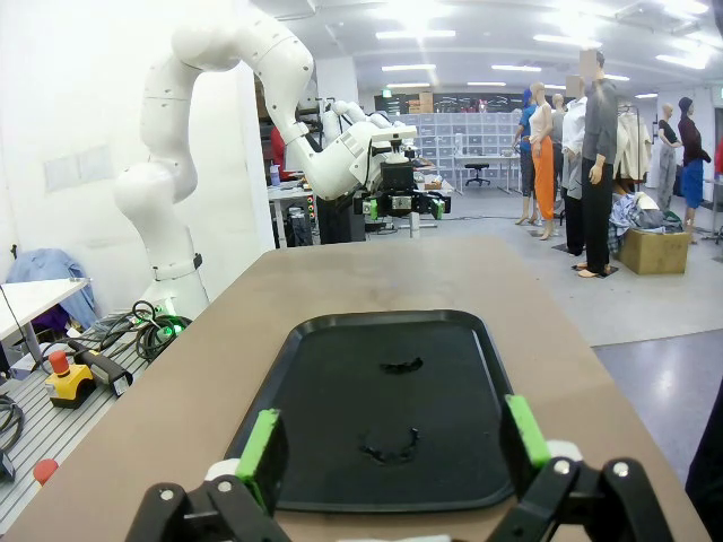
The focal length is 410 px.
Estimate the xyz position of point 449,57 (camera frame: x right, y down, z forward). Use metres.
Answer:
(1.204, -3.134, 4.919)

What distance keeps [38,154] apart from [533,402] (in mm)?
2741

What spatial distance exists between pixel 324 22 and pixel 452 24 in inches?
55.91

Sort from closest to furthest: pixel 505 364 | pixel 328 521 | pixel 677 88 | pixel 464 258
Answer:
pixel 328 521 < pixel 505 364 < pixel 464 258 < pixel 677 88

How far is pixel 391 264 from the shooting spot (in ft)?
2.67

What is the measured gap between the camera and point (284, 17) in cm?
331.7

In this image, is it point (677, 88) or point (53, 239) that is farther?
point (677, 88)

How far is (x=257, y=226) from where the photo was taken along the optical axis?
6.041 ft

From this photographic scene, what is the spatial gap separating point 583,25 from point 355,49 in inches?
112.87

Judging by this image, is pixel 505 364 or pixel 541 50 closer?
pixel 505 364

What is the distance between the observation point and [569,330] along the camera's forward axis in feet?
1.65

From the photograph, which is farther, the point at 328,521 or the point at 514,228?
the point at 514,228

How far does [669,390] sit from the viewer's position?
1510mm

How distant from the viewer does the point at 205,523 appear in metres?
0.08

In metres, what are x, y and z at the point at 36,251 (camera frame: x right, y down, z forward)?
(-2.080, -0.205, 1.990)

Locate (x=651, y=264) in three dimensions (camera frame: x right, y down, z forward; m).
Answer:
(2.426, -0.155, 2.791)

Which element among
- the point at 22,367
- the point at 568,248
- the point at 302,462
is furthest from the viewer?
the point at 568,248

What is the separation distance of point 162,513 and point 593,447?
0.35 meters

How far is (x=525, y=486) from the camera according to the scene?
9.9 cm

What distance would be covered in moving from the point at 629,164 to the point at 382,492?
4.39 meters

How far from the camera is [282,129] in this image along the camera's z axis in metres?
0.73

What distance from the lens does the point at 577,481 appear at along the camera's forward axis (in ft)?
0.29

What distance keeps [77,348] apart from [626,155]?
14.818ft
